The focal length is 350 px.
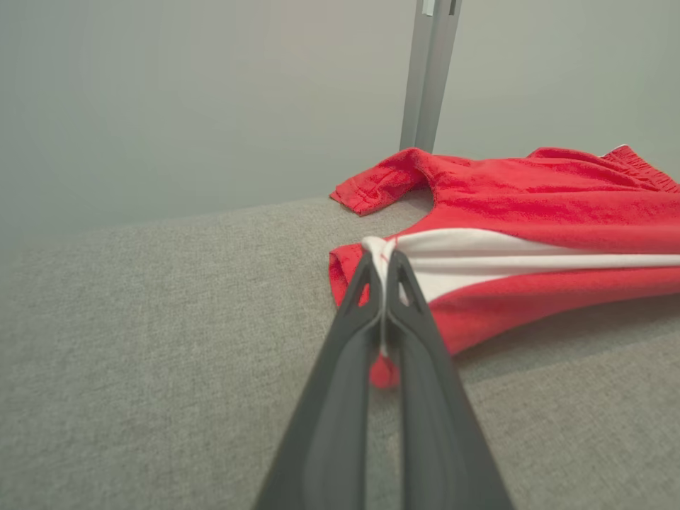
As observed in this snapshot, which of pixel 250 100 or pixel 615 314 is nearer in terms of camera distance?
pixel 615 314

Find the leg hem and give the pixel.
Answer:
[380,250]

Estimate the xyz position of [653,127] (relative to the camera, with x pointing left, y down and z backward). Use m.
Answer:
(-0.764, -0.311, -0.749)

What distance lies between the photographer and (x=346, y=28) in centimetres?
44.8

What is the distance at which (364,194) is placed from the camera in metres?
0.269

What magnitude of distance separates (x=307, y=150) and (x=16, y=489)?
491 millimetres

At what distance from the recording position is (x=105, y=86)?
42.0 cm

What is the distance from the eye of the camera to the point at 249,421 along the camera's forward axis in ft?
0.448

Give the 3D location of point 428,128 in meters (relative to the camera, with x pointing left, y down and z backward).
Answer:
(-0.157, -0.222, -0.588)

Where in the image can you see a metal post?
[430,71]

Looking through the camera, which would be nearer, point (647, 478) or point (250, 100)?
point (647, 478)

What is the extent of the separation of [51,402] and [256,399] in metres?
0.081

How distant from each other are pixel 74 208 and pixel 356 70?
1.433ft

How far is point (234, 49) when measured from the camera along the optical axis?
430 millimetres

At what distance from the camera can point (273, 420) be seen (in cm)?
13.6

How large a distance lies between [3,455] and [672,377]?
27.4 cm

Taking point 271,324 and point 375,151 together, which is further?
point 375,151

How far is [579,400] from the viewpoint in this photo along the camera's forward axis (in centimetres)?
13.7

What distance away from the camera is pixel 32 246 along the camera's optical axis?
23.5 centimetres
